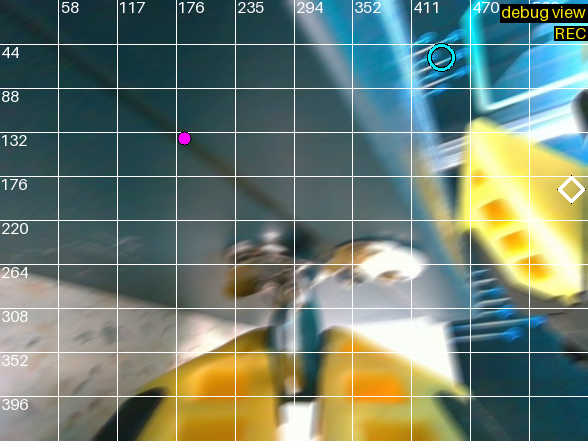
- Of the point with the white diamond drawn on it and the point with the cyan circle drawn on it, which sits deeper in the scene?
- The point with the cyan circle drawn on it.
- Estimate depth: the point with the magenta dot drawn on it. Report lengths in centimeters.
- About 4.9 cm.
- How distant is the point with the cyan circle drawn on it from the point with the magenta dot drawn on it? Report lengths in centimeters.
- About 62.5 cm.
